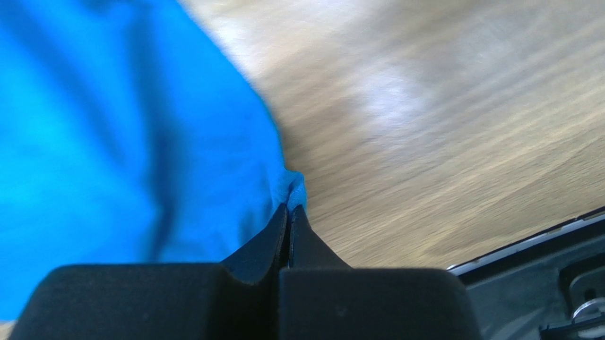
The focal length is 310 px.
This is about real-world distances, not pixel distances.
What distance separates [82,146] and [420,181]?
16.8 centimetres

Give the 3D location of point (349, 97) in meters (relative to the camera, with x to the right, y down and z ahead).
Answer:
(0.021, -0.036, 0.142)

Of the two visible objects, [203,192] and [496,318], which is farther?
[496,318]

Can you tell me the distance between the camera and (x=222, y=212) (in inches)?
6.50

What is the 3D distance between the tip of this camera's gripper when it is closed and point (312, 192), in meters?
0.018

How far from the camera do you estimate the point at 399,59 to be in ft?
0.447

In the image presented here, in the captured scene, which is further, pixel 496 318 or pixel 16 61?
pixel 496 318

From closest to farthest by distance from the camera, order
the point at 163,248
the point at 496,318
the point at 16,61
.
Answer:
the point at 16,61
the point at 163,248
the point at 496,318

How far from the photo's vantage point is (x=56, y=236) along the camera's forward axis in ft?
0.542

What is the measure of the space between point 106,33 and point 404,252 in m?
0.180

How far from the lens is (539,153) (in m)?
0.153

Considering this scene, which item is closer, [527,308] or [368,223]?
[368,223]

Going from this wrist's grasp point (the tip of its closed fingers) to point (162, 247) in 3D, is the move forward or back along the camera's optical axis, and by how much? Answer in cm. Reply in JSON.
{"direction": "forward", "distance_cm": 2.2}

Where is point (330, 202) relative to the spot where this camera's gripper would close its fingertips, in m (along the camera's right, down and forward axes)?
(0.019, -0.004, 0.013)

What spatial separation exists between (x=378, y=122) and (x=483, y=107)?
5.0 centimetres

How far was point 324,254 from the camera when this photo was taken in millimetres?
86

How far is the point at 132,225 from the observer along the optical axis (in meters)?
0.162

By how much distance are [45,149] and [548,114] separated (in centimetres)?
24.3

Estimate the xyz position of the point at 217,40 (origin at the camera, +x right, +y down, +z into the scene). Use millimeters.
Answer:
(-38, -58, 133)

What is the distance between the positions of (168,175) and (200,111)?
3.8 cm

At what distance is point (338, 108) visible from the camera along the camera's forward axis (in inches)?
5.66

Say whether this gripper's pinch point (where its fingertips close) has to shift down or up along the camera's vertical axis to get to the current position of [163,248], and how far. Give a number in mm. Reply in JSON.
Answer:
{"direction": "down", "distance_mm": 23}

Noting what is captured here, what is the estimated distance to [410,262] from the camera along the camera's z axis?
0.582 feet

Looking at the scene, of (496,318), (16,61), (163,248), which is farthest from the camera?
(496,318)

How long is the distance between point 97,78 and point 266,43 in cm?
7.6

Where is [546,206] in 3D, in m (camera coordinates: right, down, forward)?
(0.132, 0.018, 0.165)

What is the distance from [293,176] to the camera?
0.155 metres
